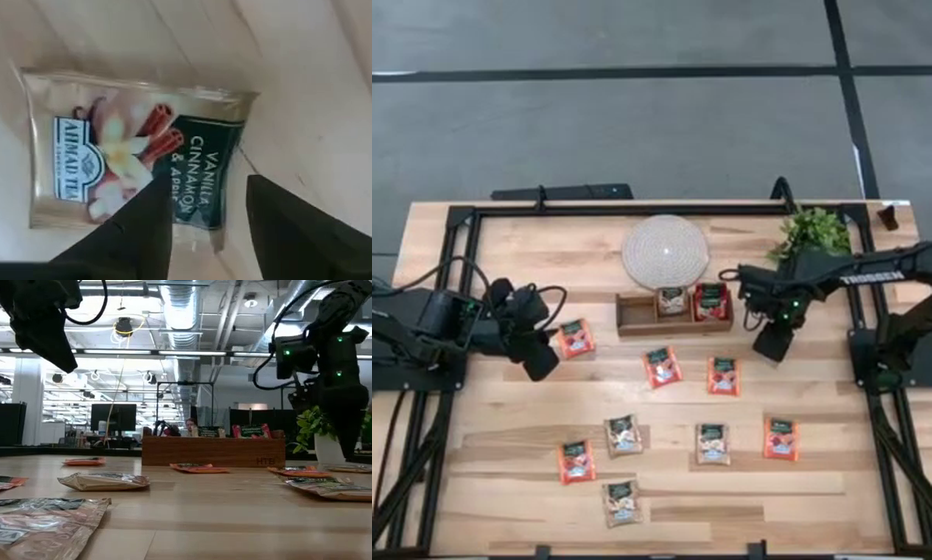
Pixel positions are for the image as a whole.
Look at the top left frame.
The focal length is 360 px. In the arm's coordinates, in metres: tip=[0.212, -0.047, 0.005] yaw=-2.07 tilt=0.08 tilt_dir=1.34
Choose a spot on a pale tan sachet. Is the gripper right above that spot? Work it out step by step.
Pale tan sachet: pixel (136, 155)
Spot straight below the gripper: (209, 162)
Offset right in the image ~ -0.025 m
Offset up in the image ~ 0.001 m
Image right, in the arm's axes = (cos(yaw), sin(yaw)) = (cos(-2.07), sin(-2.07)) = (-0.479, -0.878)
Image up, in the arm's axes = (-sin(yaw), cos(yaw)) = (0.878, -0.479)
Move = offset right * image right + offset up * image up = -0.025 * (-0.479, -0.878) + 0.001 * (0.878, -0.479) = (0.013, 0.021) m
Goal = tip + move = (0.212, -0.047) + (0.013, 0.021) = (0.225, -0.026) m
Distance to move = sqrt(0.013**2 + 0.021**2) = 0.025 m
Lined up (within 0.02 m)? 0.025 >= 0.02, so no
